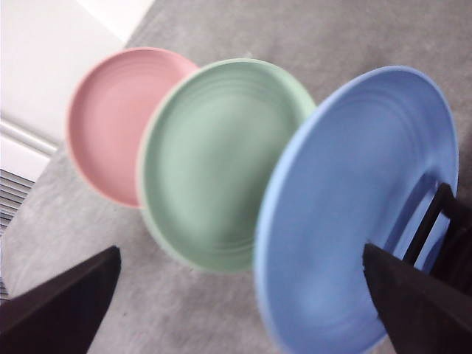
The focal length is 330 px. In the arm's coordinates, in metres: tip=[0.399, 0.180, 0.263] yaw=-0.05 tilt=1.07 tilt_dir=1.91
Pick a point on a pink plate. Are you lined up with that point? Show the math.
Pink plate: pixel (118, 121)
Going straight down, the gripper lands at: (377, 325)
Error right in the image: about -0.239 m
Error up in the image: about 0.243 m
Image right, in the arm's axes = (cos(yaw), sin(yaw)) = (cos(-0.05), sin(-0.05)) = (0.999, -0.050)
Image up, in the arm's axes = (-sin(yaw), cos(yaw)) = (0.050, 0.999)
Move = error right * image right + error up * image up = -0.239 * (0.999, -0.050) + 0.243 * (0.050, 0.999) = (-0.227, 0.255) m
Goal = tip + move = (0.399, 0.180) + (-0.227, 0.255) = (0.172, 0.435) m
Distance to move = sqrt((-0.227)^2 + 0.255^2) = 0.341 m
Lined up (within 0.02 m)? 0.341 >= 0.02, so no
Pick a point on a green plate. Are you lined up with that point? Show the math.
Green plate: pixel (221, 161)
Going straight down, the gripper lands at: (377, 325)
Error right in the image: about -0.096 m
Error up in the image: about 0.142 m
Image right, in the arm's axes = (cos(yaw), sin(yaw)) = (cos(-0.05), sin(-0.05)) = (0.999, -0.050)
Image up, in the arm's axes = (-sin(yaw), cos(yaw)) = (0.050, 0.999)
Move = error right * image right + error up * image up = -0.096 * (0.999, -0.050) + 0.142 * (0.050, 0.999) = (-0.089, 0.147) m
Goal = tip + move = (0.399, 0.180) + (-0.089, 0.147) = (0.310, 0.327) m
Distance to move = sqrt((-0.089)^2 + 0.147^2) = 0.172 m
Lined up (within 0.02 m)? 0.172 >= 0.02, so no
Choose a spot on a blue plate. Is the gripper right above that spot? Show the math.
Blue plate: pixel (361, 207)
Going straight down, the gripper lands at: (377, 325)
Error right in the image: about 0.018 m, ignoring height (the point only appears left of the landing spot because of the viewpoint)
Error up in the image: about 0.069 m
Image right, in the arm's axes = (cos(yaw), sin(yaw)) = (cos(-0.05), sin(-0.05)) = (0.999, -0.050)
Image up, in the arm's axes = (-sin(yaw), cos(yaw)) = (0.050, 0.999)
Move = error right * image right + error up * image up = 0.018 * (0.999, -0.050) + 0.069 * (0.050, 0.999) = (0.021, 0.068) m
Goal = tip + move = (0.399, 0.180) + (0.021, 0.068) = (0.420, 0.248) m
Distance to move = sqrt(0.021^2 + 0.068^2) = 0.071 m
Lined up (within 0.02 m)? 0.071 >= 0.02, so no
